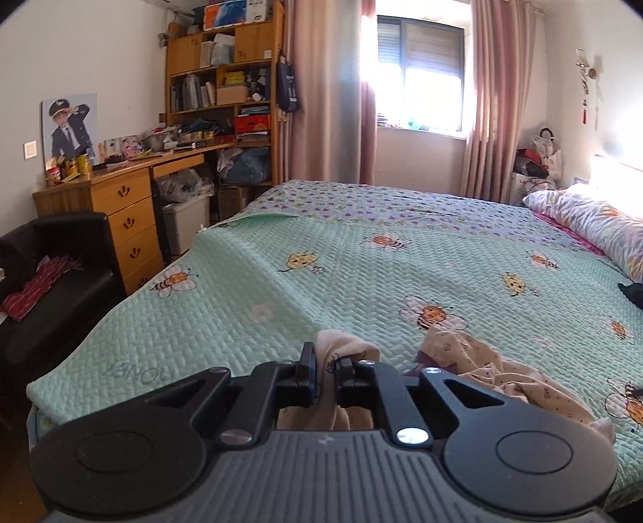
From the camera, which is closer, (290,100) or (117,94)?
(117,94)

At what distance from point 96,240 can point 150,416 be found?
1203 mm

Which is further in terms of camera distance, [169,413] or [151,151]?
[151,151]

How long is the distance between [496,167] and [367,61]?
1.436 metres

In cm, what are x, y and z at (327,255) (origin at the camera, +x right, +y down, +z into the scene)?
(0.6, -6.0, 80.6)

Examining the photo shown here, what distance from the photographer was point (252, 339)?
0.485 meters

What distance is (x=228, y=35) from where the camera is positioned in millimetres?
1699

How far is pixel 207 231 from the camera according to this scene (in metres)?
0.850

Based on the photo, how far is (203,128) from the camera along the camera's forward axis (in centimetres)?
206.5

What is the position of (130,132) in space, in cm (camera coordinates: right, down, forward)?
(-139.0, -103.7, 163.2)

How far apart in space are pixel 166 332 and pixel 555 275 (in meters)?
1.077

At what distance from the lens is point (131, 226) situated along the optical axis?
4.011ft

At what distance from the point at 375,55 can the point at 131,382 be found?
2652mm

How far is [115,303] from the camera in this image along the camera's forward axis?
976 mm

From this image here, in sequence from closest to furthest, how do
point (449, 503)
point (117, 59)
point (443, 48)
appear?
1. point (449, 503)
2. point (117, 59)
3. point (443, 48)

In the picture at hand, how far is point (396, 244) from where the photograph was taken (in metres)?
0.913

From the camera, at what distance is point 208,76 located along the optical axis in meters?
1.911

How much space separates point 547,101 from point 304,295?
3041 mm

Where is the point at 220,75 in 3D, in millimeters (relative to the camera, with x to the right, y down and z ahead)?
(-830, -1608, 1898)

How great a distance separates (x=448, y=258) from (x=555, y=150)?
2273 mm

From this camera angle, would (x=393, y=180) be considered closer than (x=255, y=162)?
No

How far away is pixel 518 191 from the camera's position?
2.110m

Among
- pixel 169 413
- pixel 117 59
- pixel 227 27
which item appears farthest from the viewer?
pixel 227 27
